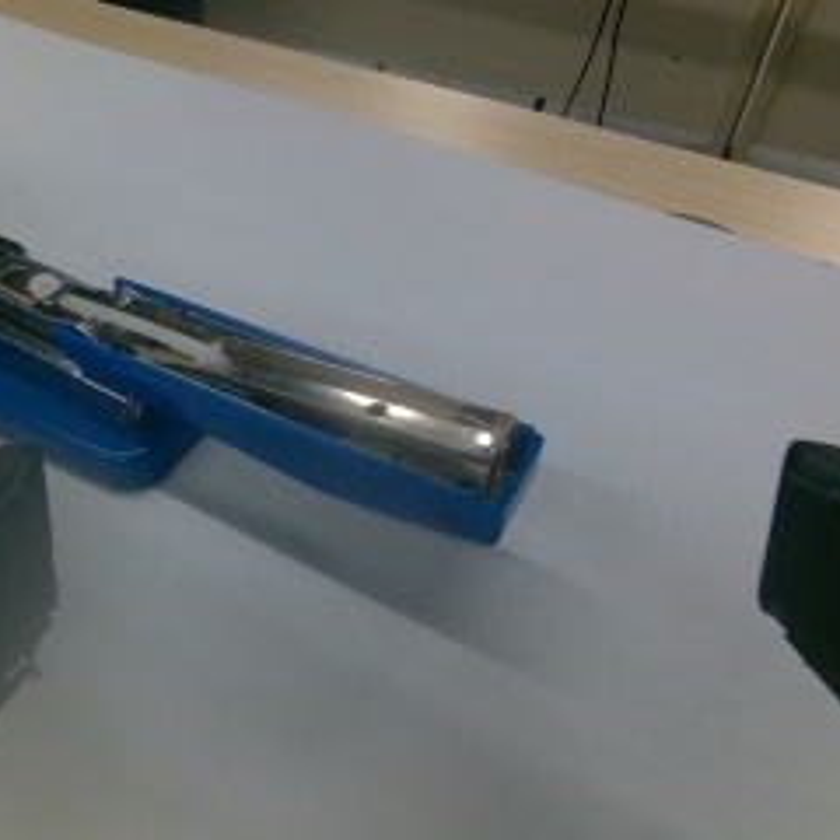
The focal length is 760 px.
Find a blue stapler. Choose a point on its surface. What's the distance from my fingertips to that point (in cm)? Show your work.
Where the fingertips would meet: at (394, 463), depth ≈ 11.2 cm
Blue stapler: at (96, 372), depth ≈ 18.1 cm
Ahead = object depth − fingertip depth = 18.1 − 11.2 = 6.9 cm
Right of the fingertips ≈ -6.6 cm
Down from the fingertips ≈ -1.7 cm
Total distance = √(ahead² + right² + down²) = √(6.9² + (-6.6)² + (-1.7)²) = 9.7 cm
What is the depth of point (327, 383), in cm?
16.0
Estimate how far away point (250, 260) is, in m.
0.255
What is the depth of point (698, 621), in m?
0.160
